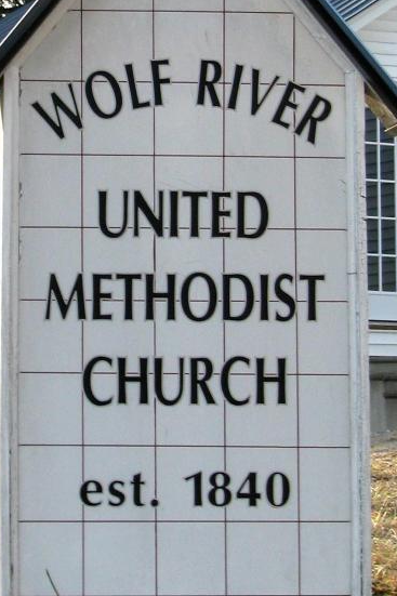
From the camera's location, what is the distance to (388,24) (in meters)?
13.7

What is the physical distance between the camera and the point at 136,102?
431 cm

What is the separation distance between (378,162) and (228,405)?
9584mm

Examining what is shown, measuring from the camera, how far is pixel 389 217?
13677mm

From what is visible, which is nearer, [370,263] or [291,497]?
[291,497]

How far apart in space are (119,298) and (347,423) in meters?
0.74

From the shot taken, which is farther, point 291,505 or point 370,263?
point 370,263

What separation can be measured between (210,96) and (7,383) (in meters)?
1.01

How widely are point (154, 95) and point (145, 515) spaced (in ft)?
3.94

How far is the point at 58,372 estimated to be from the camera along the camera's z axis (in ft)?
13.9

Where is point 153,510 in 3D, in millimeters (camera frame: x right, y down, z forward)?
(-129, 600, 4266)

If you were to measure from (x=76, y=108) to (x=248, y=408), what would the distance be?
99 centimetres

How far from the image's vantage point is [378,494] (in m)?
7.68

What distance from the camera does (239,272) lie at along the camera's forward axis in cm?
429

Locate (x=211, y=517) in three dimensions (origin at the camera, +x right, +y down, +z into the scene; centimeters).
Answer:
(4, 62, 427)

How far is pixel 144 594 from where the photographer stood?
14.0ft

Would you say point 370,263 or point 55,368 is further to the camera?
point 370,263

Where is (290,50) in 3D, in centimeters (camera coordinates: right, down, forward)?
(27, -72, 436)

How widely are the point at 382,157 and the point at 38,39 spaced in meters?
9.63

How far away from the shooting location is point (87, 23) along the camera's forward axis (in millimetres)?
4316

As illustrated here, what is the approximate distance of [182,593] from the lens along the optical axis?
4270mm
